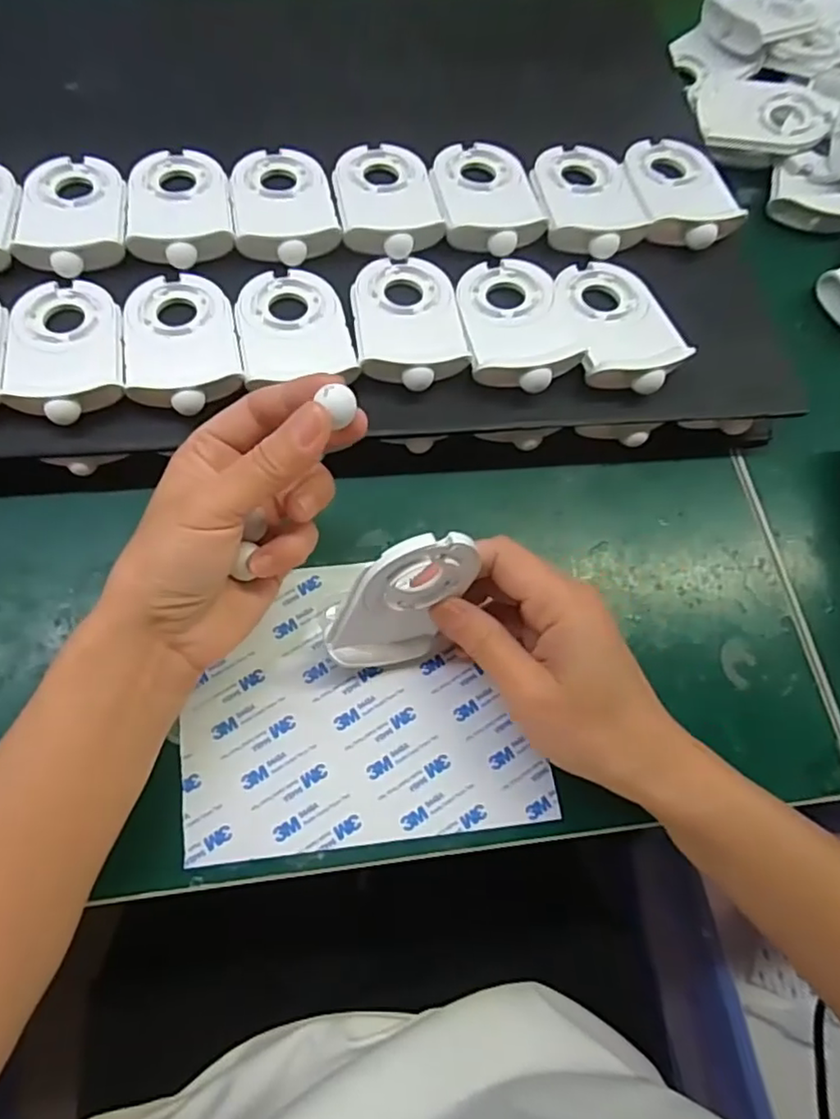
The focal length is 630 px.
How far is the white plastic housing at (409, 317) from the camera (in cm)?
33.7
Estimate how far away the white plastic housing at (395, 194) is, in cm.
36.4
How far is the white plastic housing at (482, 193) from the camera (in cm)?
36.8
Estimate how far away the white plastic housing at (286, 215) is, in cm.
35.9
